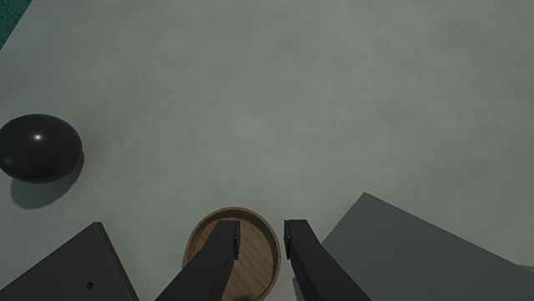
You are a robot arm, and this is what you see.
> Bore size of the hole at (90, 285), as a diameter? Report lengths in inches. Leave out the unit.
0.2
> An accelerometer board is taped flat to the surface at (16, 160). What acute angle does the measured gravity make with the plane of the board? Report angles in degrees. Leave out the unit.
53
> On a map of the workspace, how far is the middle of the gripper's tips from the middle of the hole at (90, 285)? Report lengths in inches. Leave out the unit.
5.8
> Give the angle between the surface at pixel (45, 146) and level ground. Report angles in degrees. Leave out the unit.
52
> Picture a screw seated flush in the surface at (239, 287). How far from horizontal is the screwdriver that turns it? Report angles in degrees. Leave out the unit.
90
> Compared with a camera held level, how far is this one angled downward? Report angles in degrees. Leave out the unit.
71
